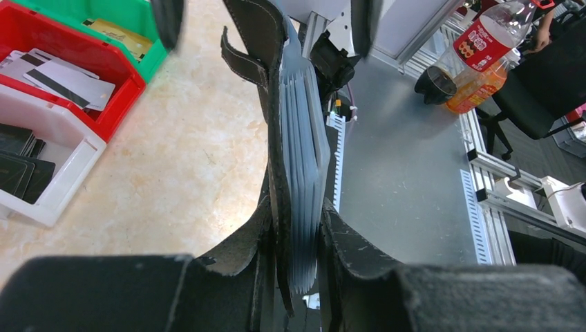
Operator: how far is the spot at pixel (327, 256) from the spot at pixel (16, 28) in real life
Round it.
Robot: My estimate is 54 cm.
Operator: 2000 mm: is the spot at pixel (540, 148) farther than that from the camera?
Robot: Yep.
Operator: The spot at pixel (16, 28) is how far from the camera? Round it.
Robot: Its depth is about 40 cm.
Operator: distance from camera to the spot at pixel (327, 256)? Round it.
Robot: 10 cm, roughly.
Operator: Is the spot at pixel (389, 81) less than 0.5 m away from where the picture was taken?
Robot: Nope.
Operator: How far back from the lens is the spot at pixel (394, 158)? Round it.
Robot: That's 67 cm.
